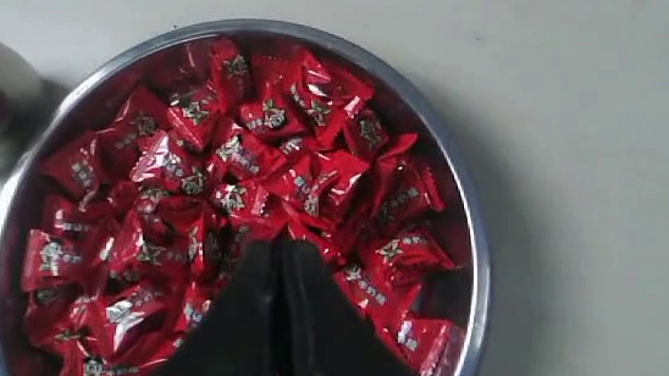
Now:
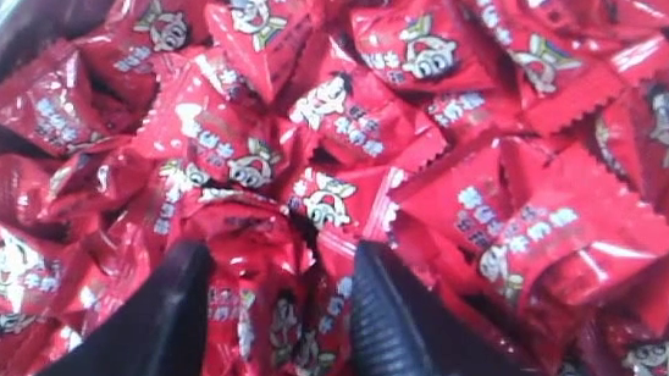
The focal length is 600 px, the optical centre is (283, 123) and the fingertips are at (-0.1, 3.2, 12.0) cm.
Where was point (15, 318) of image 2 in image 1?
[48, 292]
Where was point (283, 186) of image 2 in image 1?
[210, 194]
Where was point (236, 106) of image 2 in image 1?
[185, 152]
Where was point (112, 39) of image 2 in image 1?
[117, 129]
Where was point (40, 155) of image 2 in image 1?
[70, 196]
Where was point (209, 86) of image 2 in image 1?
[171, 142]
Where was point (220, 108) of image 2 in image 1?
[177, 151]
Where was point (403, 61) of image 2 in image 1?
[263, 121]
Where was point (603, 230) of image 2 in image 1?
[346, 171]
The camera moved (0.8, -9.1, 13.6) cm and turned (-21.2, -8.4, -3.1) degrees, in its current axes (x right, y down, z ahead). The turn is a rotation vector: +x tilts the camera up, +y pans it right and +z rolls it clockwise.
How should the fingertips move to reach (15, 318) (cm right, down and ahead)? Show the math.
Match in image 1: (48, 292)
Lens distortion: small
With the camera's turn undone = (48, 292) rotated by (21.2, 8.4, 3.1) degrees = (148, 53)
Parallax in y = 53 - 318 = -265 px
Pixels from centre = 53 - 123 = -70 px
Depth = (focal length * move down - pixels from centre * move ahead) / parallax = (600 * (-9.1) - (-70) * 13.6) / (-265) = (-5460 - (-952)) / (-265) = -4508 / (-265) = 17.0 cm
Right of the camera: about -7.5 cm
Down from the camera: about 5.4 cm
Offset = (right, down, depth) - fingertips = (-7.5, 5.4, 17.0) - (-0.1, 3.2, 12.0) = (-7.4, 2.2, 5.0) cm
Is that point where the fingertips would close? no
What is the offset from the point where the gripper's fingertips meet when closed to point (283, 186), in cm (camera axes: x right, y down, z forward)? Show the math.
Match in image 1: (210, 194)
Lens distortion: small
With the camera's turn undone = (210, 194) rotated by (21.2, 8.4, 3.1) degrees = (301, -33)
Parallax in y = -33 - 186 = -219 px
Pixels from centre = -33 - 123 = -156 px
Depth = (focal length * move down - pixels from centre * move ahead) / parallax = (600 * (-9.1) - (-156) * 13.6) / (-219) = (-5460 - (-2121.6)) / (-219) = -3338.4 / (-219) = 15.2 cm
Right of the camera = (x - centre x) * depth / focal length = (283 - 283) * 15.2 / 600 = 0.0 cm
Down from the camera = (y - centre y) * depth / focal length = (186 - 123) * 15.2 / 600 = 1.6 cm
Offset = (right, down, depth) - fingertips = (0.0, 1.6, 15.2) - (-0.1, 3.2, 12.0) = (0.1, -1.6, 3.2) cm
Is that point where the fingertips would close? no
